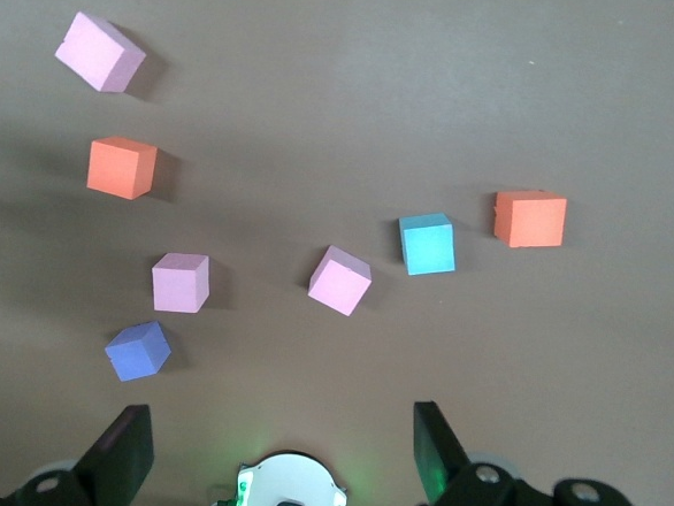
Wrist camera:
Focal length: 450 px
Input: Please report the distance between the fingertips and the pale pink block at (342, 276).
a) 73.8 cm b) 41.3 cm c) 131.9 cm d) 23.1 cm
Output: b
